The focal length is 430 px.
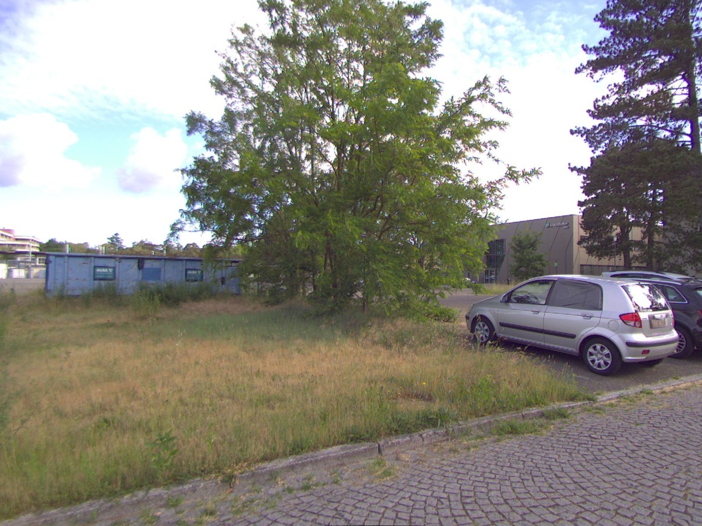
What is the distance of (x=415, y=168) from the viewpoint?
9.86 m

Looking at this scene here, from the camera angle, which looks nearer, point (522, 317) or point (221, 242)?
point (522, 317)

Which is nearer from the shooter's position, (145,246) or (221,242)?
(221,242)

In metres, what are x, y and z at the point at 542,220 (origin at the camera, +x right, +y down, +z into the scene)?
(29.27, -6.23, 64.62)

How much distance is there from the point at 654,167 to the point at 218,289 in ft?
66.2

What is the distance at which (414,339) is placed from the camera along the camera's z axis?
8075 millimetres

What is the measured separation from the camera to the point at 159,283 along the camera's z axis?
15391 mm

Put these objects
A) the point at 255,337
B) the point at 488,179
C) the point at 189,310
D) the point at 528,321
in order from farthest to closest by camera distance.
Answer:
the point at 189,310
the point at 488,179
the point at 255,337
the point at 528,321

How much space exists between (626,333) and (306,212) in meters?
7.13

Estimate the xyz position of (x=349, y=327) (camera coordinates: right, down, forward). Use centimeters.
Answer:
(-4, 130, 913)

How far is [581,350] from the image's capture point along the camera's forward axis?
6.86 metres

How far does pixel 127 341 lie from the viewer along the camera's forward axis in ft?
27.5

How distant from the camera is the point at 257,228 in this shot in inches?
571

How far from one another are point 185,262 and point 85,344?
30.9 feet

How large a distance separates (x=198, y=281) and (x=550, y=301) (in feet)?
38.9

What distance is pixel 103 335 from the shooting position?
9003mm

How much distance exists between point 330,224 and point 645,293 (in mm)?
5940

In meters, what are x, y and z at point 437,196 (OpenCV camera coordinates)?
(1.89, -1.41, 9.34)

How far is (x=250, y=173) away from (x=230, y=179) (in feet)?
5.39

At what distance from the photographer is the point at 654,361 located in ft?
23.6

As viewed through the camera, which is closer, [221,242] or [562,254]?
[221,242]

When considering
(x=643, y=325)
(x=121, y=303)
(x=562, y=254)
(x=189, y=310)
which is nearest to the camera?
(x=643, y=325)

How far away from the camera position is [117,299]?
14.4 metres
